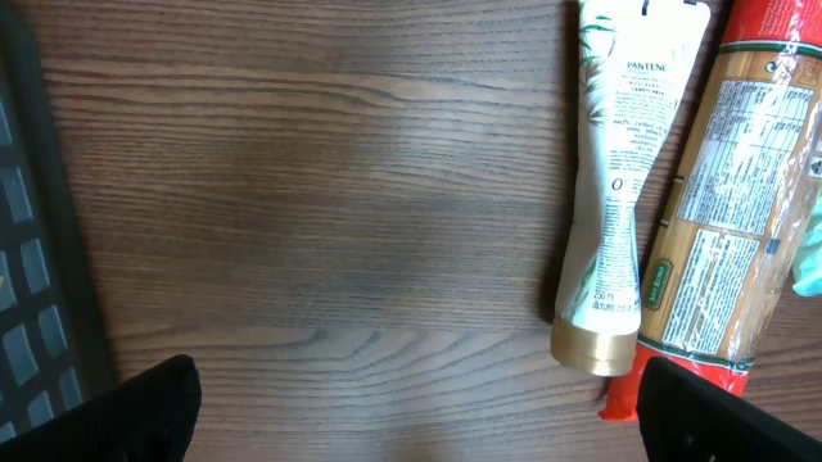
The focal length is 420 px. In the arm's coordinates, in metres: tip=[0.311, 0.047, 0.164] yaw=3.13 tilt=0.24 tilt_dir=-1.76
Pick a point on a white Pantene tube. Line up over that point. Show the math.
White Pantene tube: pixel (640, 36)
Going straight down, the gripper lands at: (399, 226)
Offset right in the picture ≈ 0.127 m
Offset up in the picture ≈ 0.108 m
Picture right, in the arm's axes = (cos(yaw), sin(yaw)) = (cos(3.13), sin(3.13)) = (-1.000, 0.012)
Picture up, in the arm's axes = (-sin(yaw), cos(yaw)) = (-0.012, -1.000)
Move = offset right * picture right + offset up * picture up = 0.127 * (-1.000, 0.012) + 0.108 * (-0.012, -1.000) = (-0.128, -0.106) m
Goal = tip + move = (0.311, 0.047) + (-0.128, -0.106) = (0.183, -0.059) m
Distance to move = sqrt((-0.128)^2 + (-0.106)^2) = 0.166 m
Already lined up (within 0.02 m)? 0.166 >= 0.02, so no
